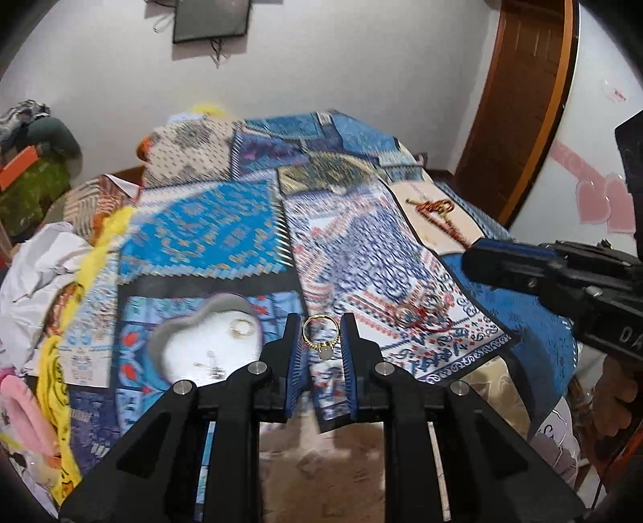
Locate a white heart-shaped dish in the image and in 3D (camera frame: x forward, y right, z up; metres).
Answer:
[201,346], at (0.175, -0.098, -0.070)

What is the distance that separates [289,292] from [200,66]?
4.557 ft

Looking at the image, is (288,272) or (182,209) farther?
(182,209)

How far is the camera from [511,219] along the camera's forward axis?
1.05 m

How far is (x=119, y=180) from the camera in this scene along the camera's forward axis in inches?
25.73

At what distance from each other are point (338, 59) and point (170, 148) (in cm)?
121.6

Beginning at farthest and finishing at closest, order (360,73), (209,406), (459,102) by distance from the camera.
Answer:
1. (459,102)
2. (360,73)
3. (209,406)

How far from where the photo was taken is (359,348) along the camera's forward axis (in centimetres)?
9.2

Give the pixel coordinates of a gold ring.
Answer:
(320, 336)

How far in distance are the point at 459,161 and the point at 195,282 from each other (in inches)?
93.93

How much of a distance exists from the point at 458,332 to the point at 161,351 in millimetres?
249

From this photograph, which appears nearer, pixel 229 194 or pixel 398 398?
pixel 398 398

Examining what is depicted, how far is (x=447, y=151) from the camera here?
6.252 ft

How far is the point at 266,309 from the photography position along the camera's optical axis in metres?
0.24

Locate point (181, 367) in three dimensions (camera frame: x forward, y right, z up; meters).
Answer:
(0.157, -0.110, -0.084)

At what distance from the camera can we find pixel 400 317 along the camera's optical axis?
0.20 m

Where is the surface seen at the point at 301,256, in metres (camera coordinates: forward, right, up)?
(0.293, -0.025, 0.004)

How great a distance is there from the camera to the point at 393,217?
298mm

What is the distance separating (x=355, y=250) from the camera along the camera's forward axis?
0.831ft
